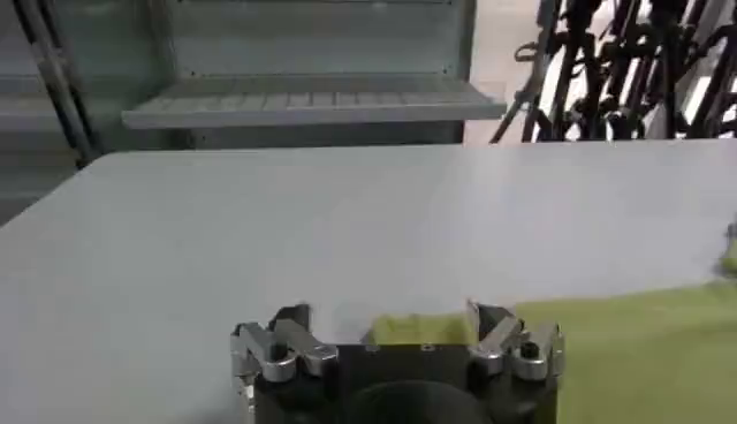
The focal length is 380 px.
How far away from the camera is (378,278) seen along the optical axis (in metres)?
0.270

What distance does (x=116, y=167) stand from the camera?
0.438 meters

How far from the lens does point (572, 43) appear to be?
1.027m

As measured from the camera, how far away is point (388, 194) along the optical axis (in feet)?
1.263

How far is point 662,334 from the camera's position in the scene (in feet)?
0.743

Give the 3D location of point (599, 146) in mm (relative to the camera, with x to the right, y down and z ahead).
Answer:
(312, -95, 513)

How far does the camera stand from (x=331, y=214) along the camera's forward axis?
1.140 ft

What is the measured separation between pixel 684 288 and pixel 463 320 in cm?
16.5

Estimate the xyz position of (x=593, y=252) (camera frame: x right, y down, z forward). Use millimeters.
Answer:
(177, 28, 299)

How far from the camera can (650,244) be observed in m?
0.309

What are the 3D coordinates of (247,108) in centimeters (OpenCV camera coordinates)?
(-29.2, -25.7, 90.4)

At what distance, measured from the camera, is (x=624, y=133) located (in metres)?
1.140

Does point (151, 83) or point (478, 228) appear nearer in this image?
point (478, 228)

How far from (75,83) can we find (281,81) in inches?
20.83

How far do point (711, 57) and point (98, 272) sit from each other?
177.1 centimetres

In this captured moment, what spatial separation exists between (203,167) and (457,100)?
2.343 feet

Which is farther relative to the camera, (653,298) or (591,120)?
(591,120)

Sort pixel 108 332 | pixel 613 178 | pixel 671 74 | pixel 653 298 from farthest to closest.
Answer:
1. pixel 671 74
2. pixel 613 178
3. pixel 653 298
4. pixel 108 332

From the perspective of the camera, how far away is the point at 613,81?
1088mm

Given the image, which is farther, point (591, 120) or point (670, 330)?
point (591, 120)

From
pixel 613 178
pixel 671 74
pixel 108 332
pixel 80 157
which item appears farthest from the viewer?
pixel 671 74

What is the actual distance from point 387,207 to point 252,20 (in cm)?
100.5

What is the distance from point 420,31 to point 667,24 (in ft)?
2.254
